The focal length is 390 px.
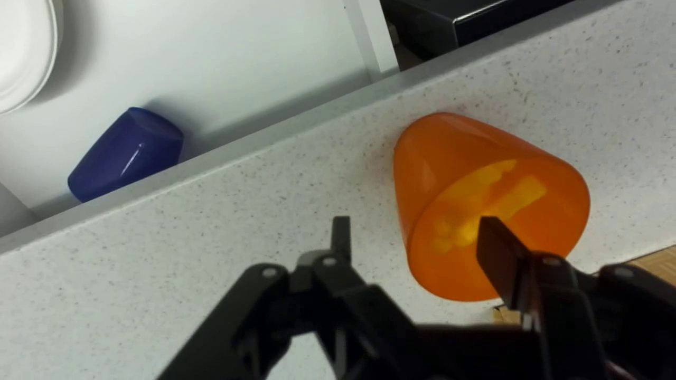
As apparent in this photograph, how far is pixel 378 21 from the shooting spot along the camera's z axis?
0.807ft

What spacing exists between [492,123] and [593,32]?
0.214 ft

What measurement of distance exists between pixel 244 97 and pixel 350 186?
7.13 inches

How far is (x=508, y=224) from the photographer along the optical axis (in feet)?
0.635

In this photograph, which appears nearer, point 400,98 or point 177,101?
point 400,98

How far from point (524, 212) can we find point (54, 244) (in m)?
0.264

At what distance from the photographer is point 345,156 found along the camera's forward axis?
0.221 metres

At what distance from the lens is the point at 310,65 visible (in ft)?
1.155

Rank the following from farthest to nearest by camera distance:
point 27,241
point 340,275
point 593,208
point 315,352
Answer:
1. point 315,352
2. point 593,208
3. point 27,241
4. point 340,275

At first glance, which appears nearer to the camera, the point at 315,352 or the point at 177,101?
the point at 315,352

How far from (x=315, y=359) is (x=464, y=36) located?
265mm

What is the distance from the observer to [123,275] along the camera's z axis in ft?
0.819

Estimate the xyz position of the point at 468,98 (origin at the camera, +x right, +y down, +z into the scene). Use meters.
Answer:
(0.070, -0.050, 0.211)

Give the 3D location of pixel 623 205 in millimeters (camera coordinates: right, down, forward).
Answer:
(197, 10, 268)

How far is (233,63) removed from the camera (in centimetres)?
34.3

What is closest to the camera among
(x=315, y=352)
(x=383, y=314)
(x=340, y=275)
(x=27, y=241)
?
(x=383, y=314)

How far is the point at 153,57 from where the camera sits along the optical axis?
33.4 cm

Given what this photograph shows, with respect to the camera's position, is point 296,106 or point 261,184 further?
point 296,106

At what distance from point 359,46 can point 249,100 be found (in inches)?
4.45

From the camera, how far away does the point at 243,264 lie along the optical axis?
256 millimetres

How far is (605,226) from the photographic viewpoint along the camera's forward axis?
277 mm

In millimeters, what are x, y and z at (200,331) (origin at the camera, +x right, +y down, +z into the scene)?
(-33, 34, 93)

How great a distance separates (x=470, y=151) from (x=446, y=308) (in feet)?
0.587
